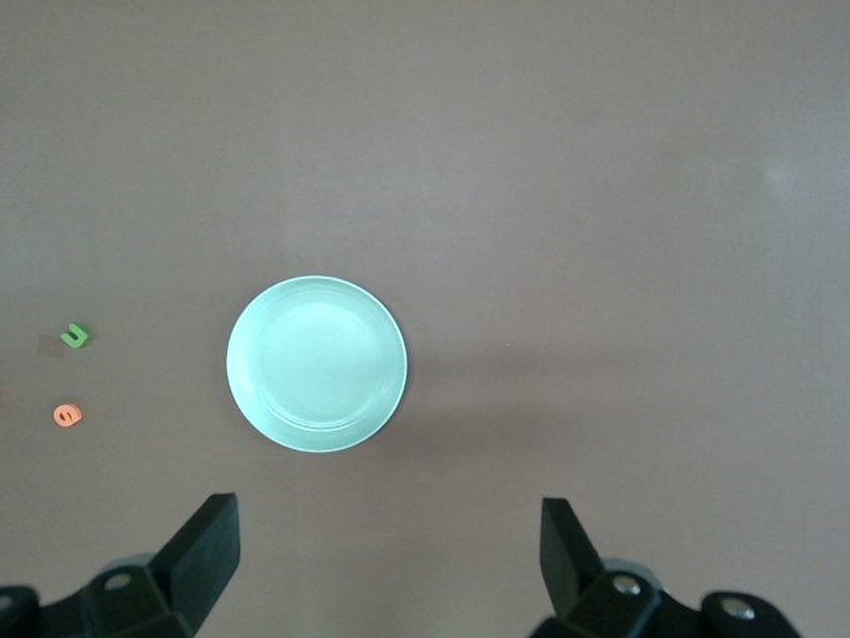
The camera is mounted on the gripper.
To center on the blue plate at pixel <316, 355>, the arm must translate left.
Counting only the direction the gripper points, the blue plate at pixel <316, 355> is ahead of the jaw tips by 42.3cm.
